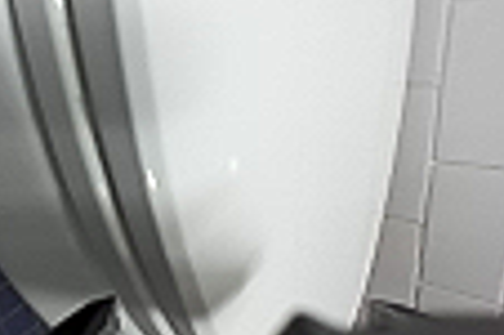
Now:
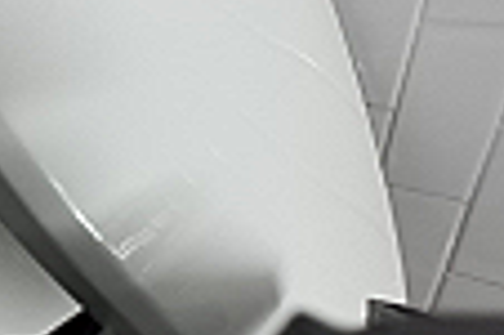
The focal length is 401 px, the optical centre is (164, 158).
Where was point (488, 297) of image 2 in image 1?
out of view
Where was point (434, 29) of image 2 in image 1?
out of view
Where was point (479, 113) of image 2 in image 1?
out of view
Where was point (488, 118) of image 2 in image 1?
out of view
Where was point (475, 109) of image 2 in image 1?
out of view
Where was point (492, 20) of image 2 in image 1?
out of view
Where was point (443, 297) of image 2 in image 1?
out of view
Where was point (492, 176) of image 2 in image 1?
out of view
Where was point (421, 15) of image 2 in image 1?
out of view
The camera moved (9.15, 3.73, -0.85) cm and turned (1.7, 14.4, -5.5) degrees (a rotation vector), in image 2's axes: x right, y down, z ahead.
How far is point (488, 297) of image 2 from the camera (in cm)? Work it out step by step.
In image 1: out of view, so can't triangulate
Depth by eye ≈ 37.0 cm
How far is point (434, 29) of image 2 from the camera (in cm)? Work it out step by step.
In image 1: out of view, so can't triangulate
Depth by eye ≈ 32.6 cm
